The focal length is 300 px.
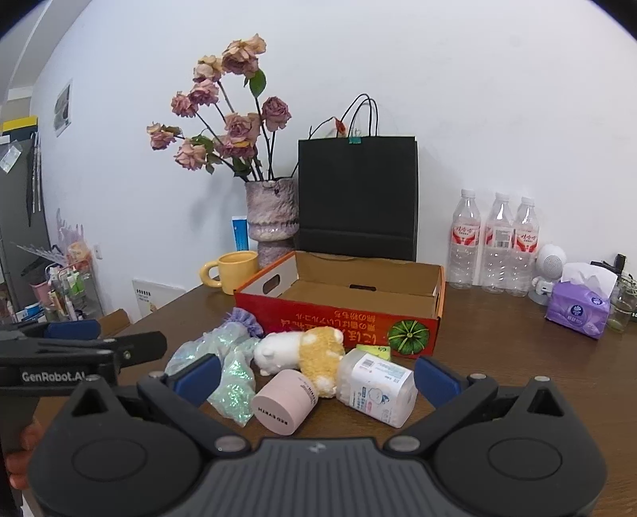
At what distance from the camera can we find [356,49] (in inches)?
21.14

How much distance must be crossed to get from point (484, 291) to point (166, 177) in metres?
1.070

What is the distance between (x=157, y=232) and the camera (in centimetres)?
104.5

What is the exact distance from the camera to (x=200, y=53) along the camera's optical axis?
688 mm

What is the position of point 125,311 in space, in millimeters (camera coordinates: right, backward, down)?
(-1041, -1348, 134)

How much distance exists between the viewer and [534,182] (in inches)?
19.65

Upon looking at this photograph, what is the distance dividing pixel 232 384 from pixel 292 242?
0.485 m

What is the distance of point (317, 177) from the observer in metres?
0.595

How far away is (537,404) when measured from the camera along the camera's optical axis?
69mm

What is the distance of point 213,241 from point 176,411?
3.092 ft

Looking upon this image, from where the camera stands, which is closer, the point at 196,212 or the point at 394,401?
the point at 394,401

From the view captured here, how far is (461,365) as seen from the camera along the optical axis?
1.247ft

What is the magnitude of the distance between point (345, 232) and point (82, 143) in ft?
5.275

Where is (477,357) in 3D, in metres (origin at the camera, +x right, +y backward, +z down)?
(0.240, -0.392, 0.107)

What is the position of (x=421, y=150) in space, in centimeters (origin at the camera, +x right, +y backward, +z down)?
(23.1, -58.8, -30.8)

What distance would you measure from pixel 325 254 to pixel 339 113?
349mm

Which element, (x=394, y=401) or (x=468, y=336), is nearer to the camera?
(x=394, y=401)

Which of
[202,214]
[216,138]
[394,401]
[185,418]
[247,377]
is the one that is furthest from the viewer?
[202,214]

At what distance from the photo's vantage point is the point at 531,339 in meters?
0.412

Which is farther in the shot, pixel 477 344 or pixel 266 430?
pixel 477 344

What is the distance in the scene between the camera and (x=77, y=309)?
4.708ft

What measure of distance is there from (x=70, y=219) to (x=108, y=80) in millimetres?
988

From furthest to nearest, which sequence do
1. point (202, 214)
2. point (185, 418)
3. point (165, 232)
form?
1. point (165, 232)
2. point (202, 214)
3. point (185, 418)
